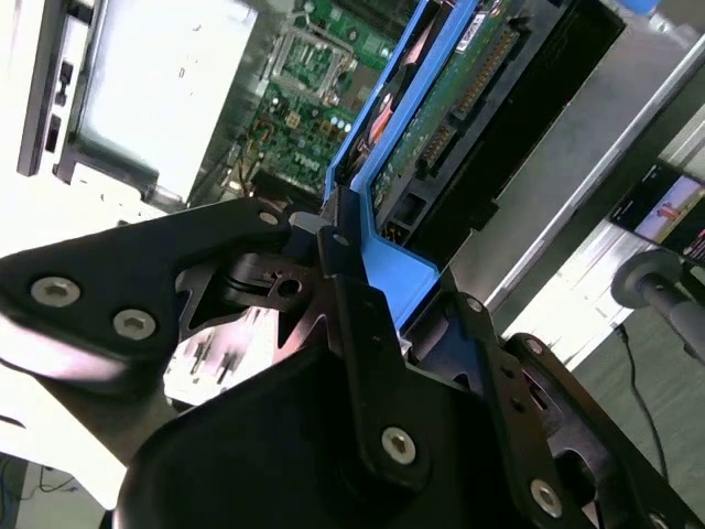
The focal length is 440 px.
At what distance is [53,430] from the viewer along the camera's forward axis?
67 millimetres

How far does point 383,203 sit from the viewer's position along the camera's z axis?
5.64 inches

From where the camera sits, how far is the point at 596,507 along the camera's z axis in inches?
3.39

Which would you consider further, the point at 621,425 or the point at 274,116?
the point at 621,425

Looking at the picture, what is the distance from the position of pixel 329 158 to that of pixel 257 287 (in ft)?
1.121

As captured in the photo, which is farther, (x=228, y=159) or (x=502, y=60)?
(x=228, y=159)

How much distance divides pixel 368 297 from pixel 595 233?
493 millimetres

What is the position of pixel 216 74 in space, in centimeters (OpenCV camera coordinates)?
(-8.1, -11.3, 26.2)

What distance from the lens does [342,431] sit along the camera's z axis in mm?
67

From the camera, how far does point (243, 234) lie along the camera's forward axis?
3.88 inches

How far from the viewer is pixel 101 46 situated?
0.825 feet

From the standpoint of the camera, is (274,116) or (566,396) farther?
(274,116)

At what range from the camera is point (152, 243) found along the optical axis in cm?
8.4

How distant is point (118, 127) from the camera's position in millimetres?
275

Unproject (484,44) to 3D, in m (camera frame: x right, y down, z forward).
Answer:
(0.037, -0.060, 0.119)

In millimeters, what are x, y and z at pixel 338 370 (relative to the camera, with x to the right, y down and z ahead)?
(-2, 19, 77)

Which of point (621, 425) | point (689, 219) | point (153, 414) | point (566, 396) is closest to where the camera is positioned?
point (153, 414)

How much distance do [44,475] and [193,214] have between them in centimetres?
224.8

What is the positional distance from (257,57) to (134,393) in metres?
0.305

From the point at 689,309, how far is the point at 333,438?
0.543 meters

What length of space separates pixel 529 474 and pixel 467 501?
1.2cm

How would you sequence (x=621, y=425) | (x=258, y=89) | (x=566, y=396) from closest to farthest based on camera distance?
(x=566, y=396) < (x=258, y=89) < (x=621, y=425)

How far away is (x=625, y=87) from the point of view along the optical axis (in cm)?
31.8
